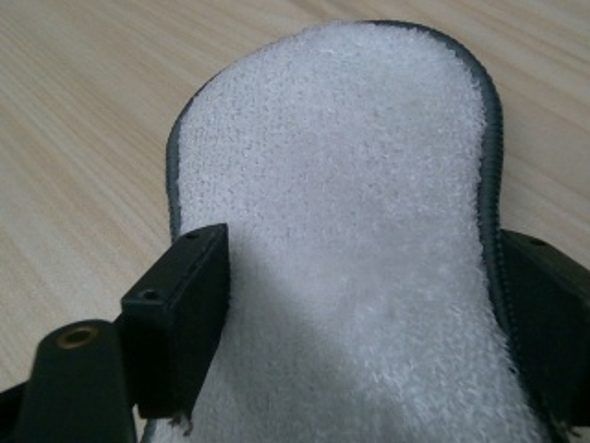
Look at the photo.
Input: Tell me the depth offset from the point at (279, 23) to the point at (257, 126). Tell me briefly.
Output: Something like -1.4 inches.
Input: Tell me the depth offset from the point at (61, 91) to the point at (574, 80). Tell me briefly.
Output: Something like -1.5 inches.
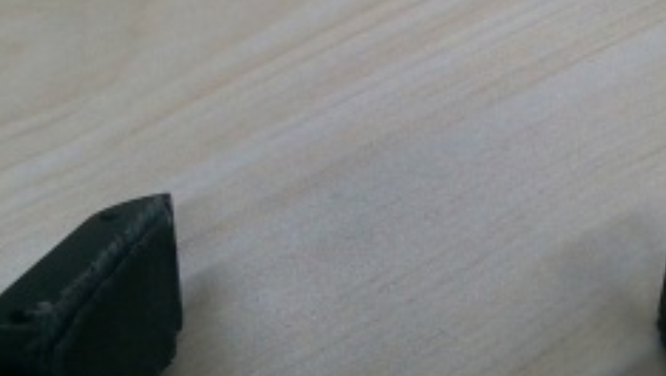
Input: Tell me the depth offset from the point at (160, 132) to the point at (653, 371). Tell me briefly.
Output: Something like -1.1 inches.
